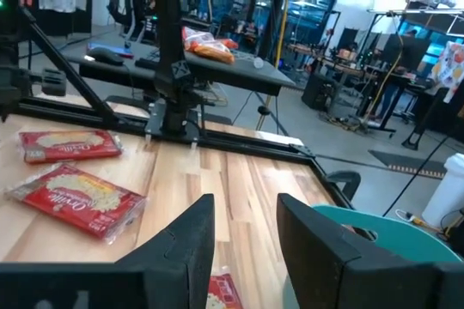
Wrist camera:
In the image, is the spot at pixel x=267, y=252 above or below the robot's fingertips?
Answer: below
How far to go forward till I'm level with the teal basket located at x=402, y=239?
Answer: 7.6 inches
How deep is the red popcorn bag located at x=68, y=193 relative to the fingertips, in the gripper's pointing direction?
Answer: 10.5 inches
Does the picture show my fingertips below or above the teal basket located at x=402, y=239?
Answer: above
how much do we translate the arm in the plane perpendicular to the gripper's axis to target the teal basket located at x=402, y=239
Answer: right 8.6 inches; down 6.6 inches
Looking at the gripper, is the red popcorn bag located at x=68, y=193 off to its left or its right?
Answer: left
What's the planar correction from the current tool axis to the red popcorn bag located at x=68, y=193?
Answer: left 9.4 inches; down 5.5 inches
